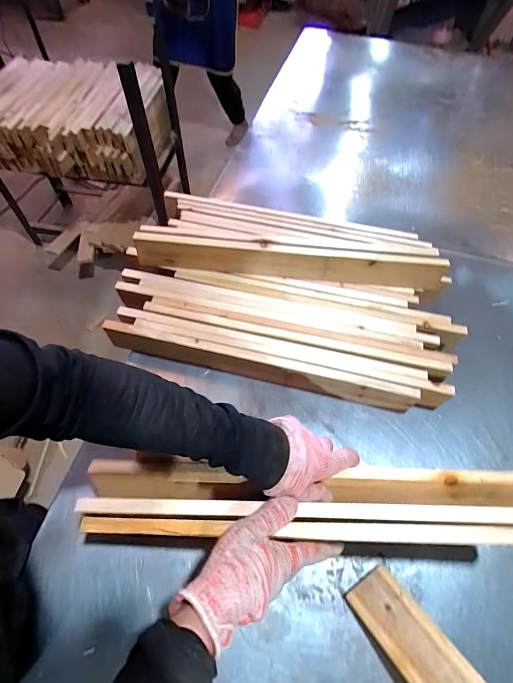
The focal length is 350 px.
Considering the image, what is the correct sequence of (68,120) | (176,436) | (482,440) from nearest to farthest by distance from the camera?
(176,436)
(482,440)
(68,120)

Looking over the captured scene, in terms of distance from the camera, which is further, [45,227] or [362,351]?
[45,227]

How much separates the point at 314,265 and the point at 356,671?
0.525 m

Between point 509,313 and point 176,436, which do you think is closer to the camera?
point 176,436

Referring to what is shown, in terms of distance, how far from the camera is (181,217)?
2.221 feet

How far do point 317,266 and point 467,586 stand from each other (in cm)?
47.8

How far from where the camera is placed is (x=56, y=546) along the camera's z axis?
44.0 cm

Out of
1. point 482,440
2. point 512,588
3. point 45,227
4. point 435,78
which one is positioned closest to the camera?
point 512,588

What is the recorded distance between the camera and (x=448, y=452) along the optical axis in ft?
1.681

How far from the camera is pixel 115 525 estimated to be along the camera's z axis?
1.219 ft

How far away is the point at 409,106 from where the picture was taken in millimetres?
1228

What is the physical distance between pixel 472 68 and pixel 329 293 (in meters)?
1.197

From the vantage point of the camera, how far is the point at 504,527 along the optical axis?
334mm

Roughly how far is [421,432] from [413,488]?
16.6 cm

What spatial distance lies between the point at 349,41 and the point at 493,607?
182.6cm

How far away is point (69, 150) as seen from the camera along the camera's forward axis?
1.162m

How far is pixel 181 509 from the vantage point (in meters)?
0.372

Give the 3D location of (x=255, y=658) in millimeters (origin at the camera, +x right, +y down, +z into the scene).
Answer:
(-1, 356, 389)

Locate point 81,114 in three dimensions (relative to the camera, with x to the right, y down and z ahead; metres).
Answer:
(-0.651, -0.849, 1.295)

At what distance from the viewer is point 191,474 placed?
0.402 m

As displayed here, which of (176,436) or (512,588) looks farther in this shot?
(512,588)

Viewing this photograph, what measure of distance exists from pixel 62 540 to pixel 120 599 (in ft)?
0.346

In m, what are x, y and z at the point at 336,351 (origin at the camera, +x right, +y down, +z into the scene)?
(0.122, 0.015, 0.531)
